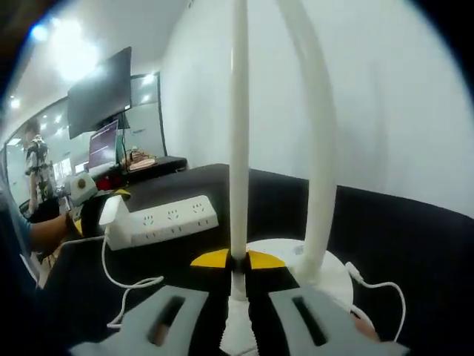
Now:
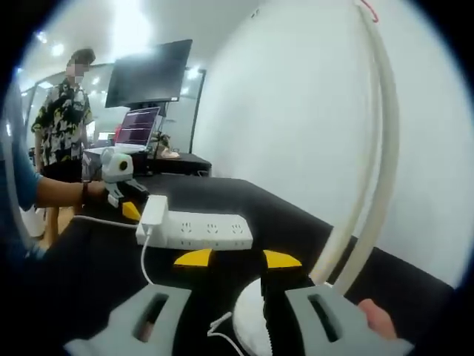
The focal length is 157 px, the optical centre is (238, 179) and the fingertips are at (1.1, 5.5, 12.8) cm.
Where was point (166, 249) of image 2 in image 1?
[137, 248]
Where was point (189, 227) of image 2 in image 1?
[151, 219]
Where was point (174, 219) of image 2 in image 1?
[136, 216]
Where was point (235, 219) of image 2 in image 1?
[196, 200]
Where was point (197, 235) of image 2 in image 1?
[159, 225]
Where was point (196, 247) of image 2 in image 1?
[161, 237]
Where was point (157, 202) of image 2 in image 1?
[111, 202]
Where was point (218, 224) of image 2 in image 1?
[178, 209]
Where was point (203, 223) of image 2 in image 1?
[164, 212]
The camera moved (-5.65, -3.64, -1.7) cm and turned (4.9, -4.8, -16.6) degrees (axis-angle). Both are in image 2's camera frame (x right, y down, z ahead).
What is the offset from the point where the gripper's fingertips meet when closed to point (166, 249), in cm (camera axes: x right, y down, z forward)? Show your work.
Match in image 1: (137, 248)
Lens distortion: too large to triangulate
Depth ≈ 21.2 cm
Right of the camera ≈ -11.4 cm
Down from the camera ≈ 11.2 cm
Offset = (right, down, depth) − fingertips = (-11.4, 11.2, 21.2) − (1.1, 5.5, 12.8) = (-12.5, 5.7, 8.4) cm
If I closed now, would that point be between the fingertips? no
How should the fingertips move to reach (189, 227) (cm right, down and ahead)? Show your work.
Match in image 1: (151, 219)
Lens distortion: too large to triangulate
Depth ≈ 24.2 cm
Right of the camera ≈ -8.2 cm
Down from the camera ≈ 8.0 cm
Offset = (right, down, depth) − fingertips = (-8.2, 8.0, 24.2) − (1.1, 5.5, 12.8) = (-9.3, 2.5, 11.4) cm
If I closed now, would that point be between the fingertips? no
